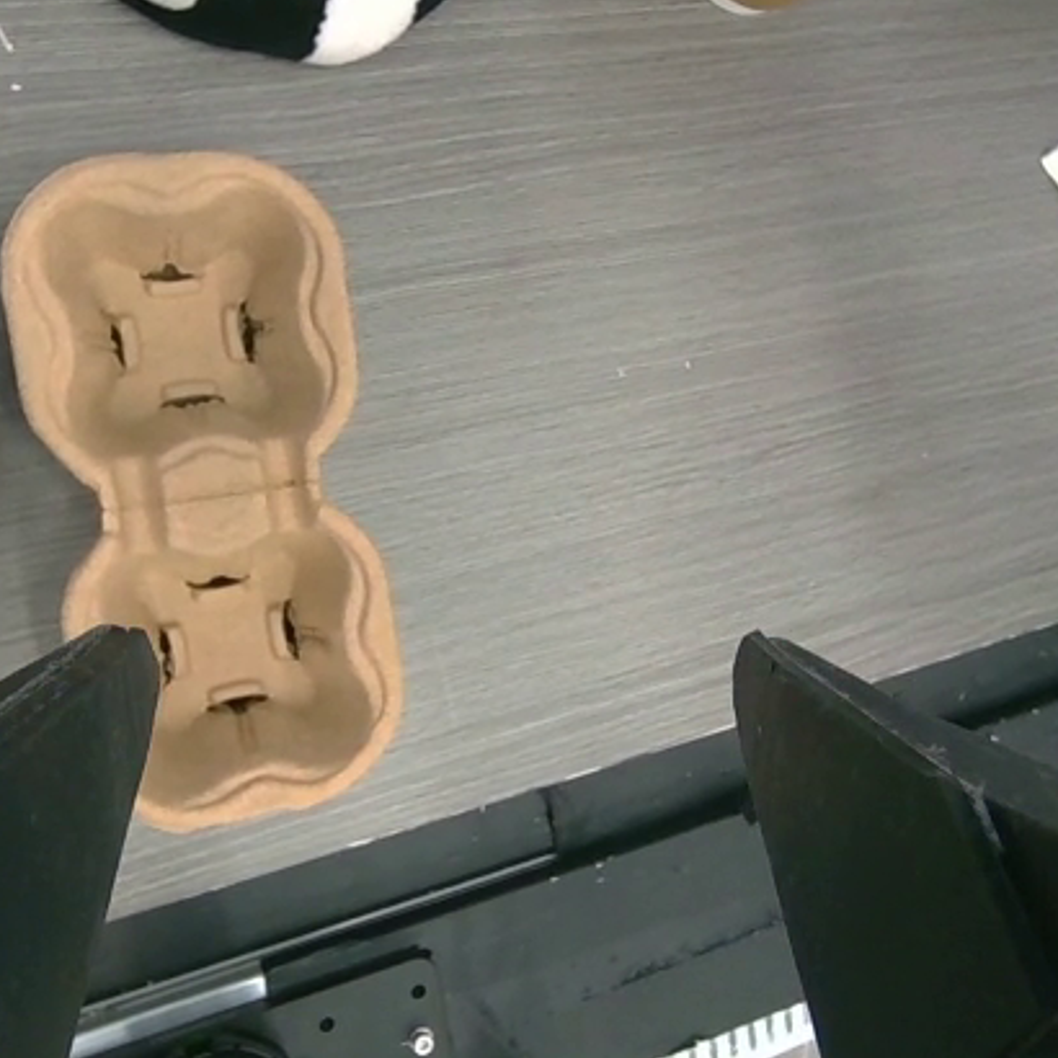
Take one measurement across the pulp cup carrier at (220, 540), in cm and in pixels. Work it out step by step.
Real size ≈ 21.1 cm
Edges: (150, 156), (271, 813)
Size in the image = sqrt((271 - 150)^2 + (813 - 156)^2) = 668 px
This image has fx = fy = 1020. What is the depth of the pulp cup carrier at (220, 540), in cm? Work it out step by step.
Distance = focal length * real size / size in the image = 1020 * 21.1 / 668 = 32.2 cm
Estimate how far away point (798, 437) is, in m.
0.49
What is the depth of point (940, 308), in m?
0.51
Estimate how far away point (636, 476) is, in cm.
45.8
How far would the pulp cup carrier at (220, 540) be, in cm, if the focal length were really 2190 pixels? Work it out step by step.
Distance = focal length * real size / size in the image = 2190 * 21.1 / 668 = 69.2 cm
